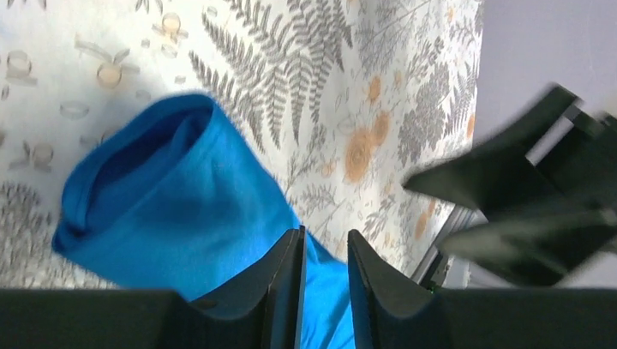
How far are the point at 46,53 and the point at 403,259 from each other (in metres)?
0.409

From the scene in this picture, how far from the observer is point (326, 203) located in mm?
278

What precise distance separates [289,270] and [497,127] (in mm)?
666

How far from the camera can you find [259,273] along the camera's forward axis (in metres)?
0.094

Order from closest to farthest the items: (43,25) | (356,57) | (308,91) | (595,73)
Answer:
(43,25), (308,91), (356,57), (595,73)

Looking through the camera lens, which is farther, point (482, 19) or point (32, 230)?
point (482, 19)

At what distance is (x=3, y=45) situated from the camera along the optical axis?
115 millimetres

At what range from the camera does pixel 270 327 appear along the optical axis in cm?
6.7

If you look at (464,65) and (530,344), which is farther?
(464,65)

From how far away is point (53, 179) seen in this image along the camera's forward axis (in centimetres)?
13.1

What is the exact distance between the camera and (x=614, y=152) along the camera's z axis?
196 millimetres

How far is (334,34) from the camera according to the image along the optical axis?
24.6cm

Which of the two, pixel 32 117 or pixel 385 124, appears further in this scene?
pixel 385 124

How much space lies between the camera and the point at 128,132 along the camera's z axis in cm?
13.5

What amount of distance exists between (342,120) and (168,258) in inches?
6.71

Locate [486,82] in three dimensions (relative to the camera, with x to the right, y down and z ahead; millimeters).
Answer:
(311, -160, 630)

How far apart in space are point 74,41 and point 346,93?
0.179m

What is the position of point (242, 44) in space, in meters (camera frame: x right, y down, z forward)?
(-0.032, -0.064, 0.185)

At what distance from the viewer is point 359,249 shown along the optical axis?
4.46 inches

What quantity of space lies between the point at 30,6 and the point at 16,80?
0.023m

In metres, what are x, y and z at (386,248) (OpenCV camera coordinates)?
(0.085, 0.080, 0.395)

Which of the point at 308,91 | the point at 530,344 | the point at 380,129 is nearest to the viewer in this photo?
the point at 530,344

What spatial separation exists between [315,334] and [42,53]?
204 mm
